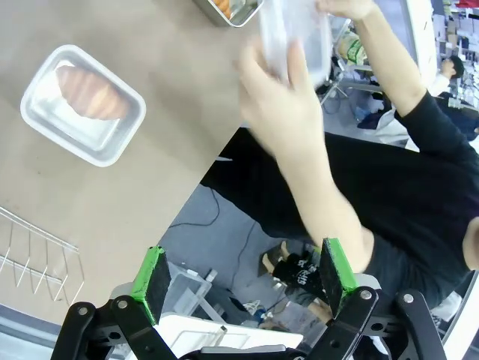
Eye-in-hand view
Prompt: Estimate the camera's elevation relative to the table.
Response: 48.7 cm

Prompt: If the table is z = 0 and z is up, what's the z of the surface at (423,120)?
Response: 36.3 cm

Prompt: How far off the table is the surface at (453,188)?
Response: 46.3 cm

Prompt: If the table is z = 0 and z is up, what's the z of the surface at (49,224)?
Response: 0.0 cm

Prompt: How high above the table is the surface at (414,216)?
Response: 40.2 cm

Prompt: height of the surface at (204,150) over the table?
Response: 0.0 cm

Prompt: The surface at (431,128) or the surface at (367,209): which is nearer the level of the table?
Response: the surface at (367,209)

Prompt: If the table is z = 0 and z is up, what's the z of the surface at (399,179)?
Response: 33.7 cm

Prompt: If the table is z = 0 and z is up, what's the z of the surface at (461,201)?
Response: 48.9 cm

